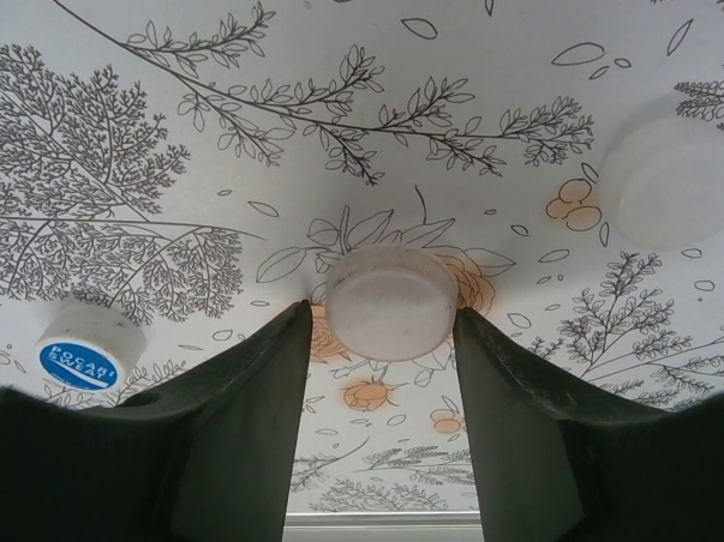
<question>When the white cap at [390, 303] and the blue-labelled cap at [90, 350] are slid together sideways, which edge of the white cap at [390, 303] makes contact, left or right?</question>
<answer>left</answer>
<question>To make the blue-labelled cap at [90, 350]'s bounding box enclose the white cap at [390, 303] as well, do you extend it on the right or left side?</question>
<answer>right</answer>
